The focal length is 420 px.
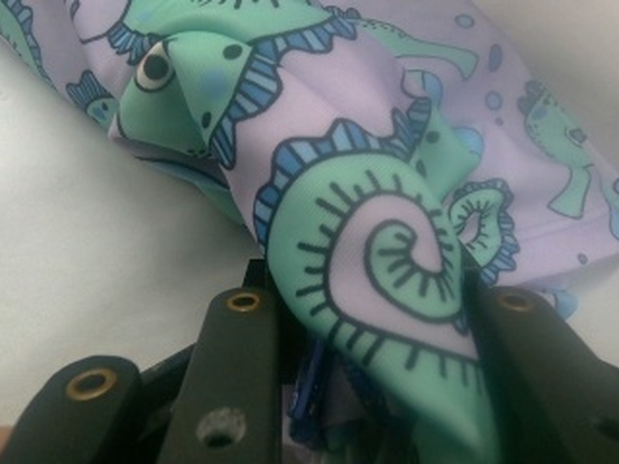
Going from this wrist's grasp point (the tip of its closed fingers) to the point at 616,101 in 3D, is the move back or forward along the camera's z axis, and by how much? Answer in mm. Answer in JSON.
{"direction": "forward", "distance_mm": 71}

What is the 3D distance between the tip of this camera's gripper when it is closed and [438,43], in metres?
0.069

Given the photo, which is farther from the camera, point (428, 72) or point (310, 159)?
point (428, 72)

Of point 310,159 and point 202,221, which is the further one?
point 202,221

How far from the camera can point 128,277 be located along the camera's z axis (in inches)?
3.98

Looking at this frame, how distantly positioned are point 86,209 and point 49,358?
37 mm

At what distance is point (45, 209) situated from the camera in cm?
10.5

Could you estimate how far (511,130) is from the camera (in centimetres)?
12.7

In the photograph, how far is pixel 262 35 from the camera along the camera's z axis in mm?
73

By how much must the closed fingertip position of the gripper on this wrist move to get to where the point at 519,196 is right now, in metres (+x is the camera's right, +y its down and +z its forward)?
(0.047, -0.012, 0.001)

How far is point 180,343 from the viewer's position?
0.096 m

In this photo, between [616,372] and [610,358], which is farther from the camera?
[610,358]

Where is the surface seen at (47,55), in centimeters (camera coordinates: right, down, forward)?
(-6.4, -4.3, 10.1)

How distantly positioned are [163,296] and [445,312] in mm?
66

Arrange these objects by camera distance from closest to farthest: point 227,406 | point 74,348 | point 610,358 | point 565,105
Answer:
point 227,406, point 74,348, point 610,358, point 565,105

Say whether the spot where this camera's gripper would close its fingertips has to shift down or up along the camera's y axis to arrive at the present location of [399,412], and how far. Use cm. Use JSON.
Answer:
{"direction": "down", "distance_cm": 2.6}

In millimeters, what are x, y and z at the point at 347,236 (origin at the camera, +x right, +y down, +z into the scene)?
(6, 1, 66)

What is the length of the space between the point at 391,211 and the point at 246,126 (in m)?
0.027

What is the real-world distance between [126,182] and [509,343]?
9.8 cm

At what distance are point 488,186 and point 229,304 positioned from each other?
0.233 ft

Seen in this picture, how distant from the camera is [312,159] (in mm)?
67

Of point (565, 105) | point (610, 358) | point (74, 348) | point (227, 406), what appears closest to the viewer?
point (227, 406)

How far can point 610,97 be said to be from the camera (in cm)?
18.4

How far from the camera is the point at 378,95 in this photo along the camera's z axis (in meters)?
0.077

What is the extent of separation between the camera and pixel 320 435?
3.13 inches

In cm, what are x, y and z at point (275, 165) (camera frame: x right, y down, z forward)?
(-0.5, -1.1, 6.7)
